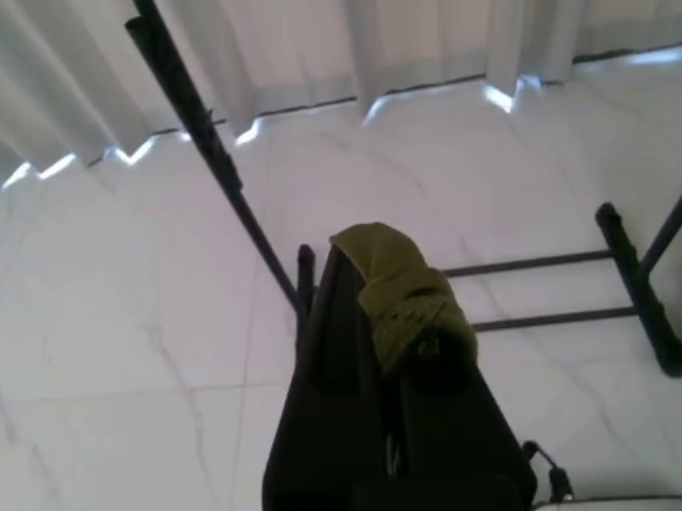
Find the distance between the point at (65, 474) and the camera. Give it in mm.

995

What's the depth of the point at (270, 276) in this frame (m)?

1.201

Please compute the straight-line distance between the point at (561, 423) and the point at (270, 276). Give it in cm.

71.6

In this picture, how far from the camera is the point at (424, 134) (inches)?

54.5

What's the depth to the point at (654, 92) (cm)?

131.7

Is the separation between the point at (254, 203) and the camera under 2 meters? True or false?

True.

